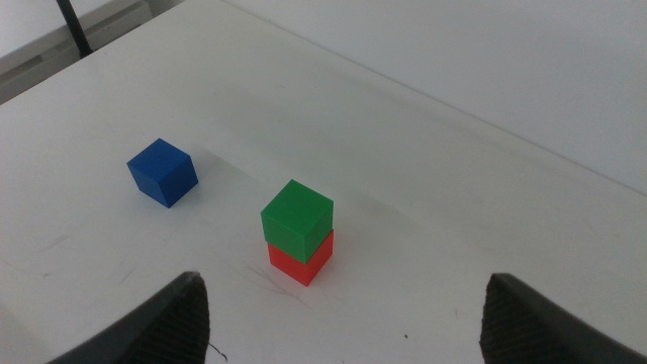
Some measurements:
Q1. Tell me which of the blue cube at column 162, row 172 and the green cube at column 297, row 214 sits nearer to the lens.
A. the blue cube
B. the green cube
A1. B. the green cube

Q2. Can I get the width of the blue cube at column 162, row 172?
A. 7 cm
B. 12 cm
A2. A. 7 cm

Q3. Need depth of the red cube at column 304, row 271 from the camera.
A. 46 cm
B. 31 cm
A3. A. 46 cm

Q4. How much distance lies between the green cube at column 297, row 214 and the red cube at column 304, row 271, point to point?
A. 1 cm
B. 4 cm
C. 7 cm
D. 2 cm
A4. C. 7 cm

